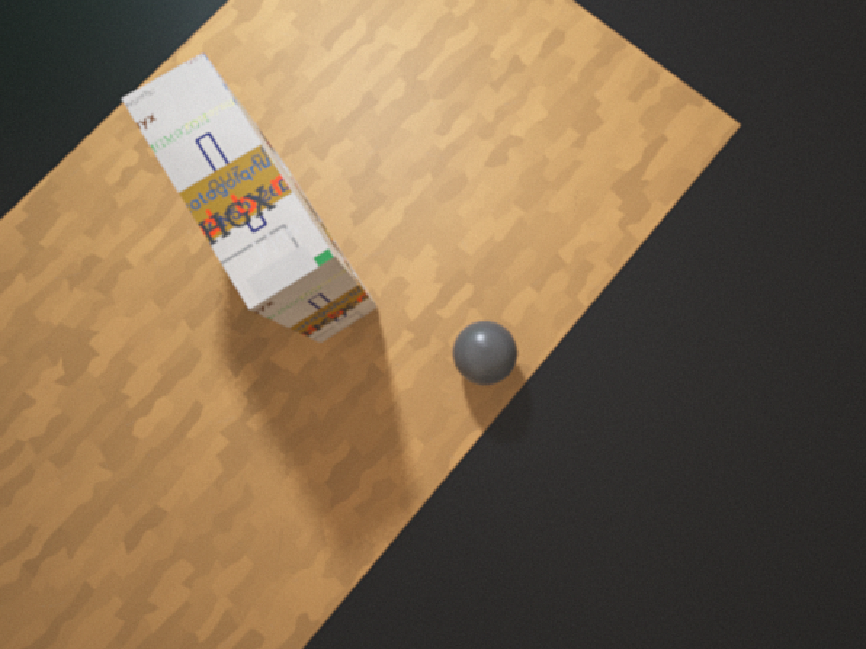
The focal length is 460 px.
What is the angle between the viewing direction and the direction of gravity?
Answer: approximately 12°
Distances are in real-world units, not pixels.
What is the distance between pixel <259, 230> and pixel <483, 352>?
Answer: approximately 139 millimetres
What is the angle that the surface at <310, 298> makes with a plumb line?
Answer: approximately 0°
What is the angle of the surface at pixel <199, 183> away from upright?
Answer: approximately 90°
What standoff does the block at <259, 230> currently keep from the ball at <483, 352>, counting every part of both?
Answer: approximately 63 millimetres
